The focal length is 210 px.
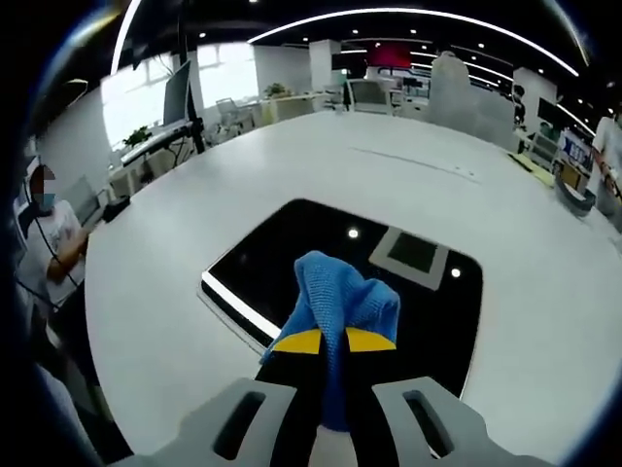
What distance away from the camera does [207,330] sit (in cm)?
13.3

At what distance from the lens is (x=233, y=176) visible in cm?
34.2

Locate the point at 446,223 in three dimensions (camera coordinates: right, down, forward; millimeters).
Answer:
(147, -18, 213)

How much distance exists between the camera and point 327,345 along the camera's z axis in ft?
0.310

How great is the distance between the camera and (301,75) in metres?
4.738

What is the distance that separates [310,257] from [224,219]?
0.161 m

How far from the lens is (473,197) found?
258 millimetres

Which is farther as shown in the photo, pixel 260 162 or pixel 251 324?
pixel 260 162

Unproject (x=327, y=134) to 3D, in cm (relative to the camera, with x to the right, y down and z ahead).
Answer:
(1.0, -28.7, 51.7)

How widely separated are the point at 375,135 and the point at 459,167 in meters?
0.251

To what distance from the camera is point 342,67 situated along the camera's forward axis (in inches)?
107.78

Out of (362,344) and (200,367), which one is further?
(200,367)

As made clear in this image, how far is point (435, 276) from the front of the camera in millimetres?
154

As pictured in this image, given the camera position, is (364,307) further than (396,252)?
No

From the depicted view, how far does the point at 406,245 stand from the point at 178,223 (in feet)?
0.984

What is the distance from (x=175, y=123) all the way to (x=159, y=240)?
60.3 cm

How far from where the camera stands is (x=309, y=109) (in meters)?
3.626
